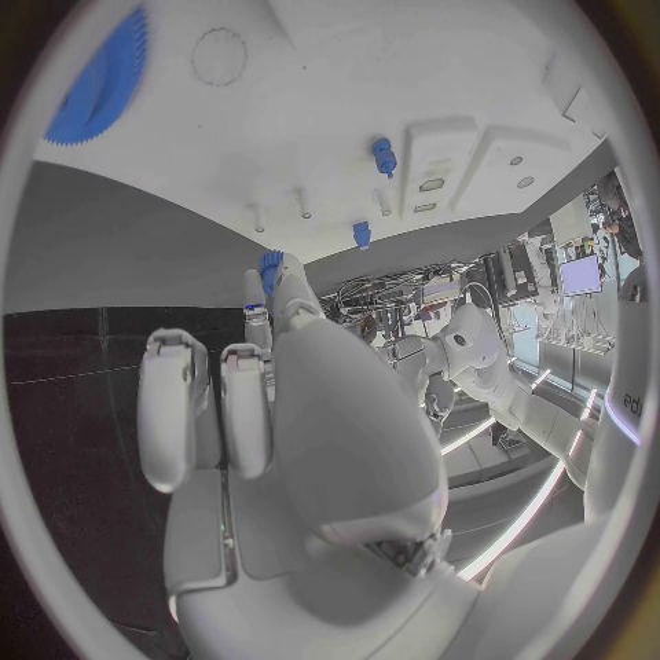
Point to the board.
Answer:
(344,83)

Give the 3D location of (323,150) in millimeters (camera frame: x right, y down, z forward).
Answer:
(0, -95, 101)

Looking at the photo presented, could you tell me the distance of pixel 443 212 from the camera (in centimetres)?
18.2

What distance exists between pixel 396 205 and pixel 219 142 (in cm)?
17.3

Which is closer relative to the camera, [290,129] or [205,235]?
[290,129]

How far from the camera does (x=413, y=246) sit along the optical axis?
0.32 m

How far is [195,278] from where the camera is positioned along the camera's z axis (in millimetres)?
250

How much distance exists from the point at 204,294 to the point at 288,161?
0.33 m

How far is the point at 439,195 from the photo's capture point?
0.14m

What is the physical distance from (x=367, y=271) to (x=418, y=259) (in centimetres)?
13.3

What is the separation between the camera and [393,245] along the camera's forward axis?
12.08 inches

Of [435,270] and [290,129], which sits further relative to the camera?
[435,270]

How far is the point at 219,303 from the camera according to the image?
43.7 cm

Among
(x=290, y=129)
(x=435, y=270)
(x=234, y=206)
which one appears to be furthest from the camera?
(x=435, y=270)

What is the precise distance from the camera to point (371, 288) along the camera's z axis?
0.61 metres

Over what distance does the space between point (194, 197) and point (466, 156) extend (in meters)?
0.21

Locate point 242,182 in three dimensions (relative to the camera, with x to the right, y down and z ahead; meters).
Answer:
(-0.058, -0.085, 0.109)

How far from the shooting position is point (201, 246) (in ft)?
0.57
